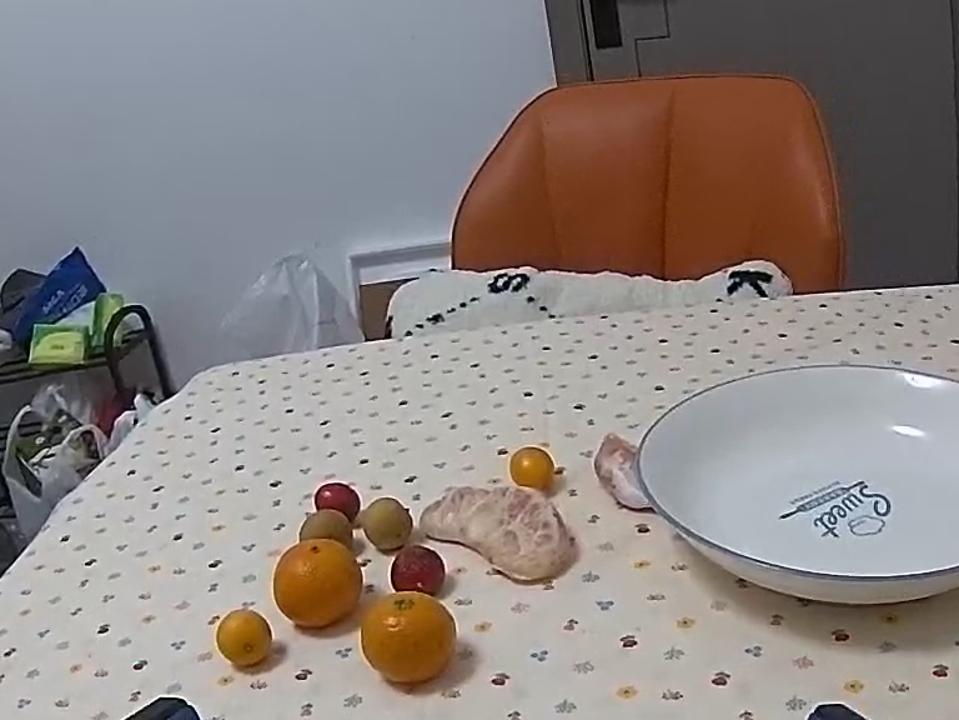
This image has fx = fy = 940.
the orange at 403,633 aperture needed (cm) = 3.8
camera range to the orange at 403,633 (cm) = 37.1
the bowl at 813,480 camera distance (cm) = 46.4
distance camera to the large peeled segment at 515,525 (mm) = 451
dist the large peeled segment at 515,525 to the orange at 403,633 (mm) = 100
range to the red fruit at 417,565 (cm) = 43.1
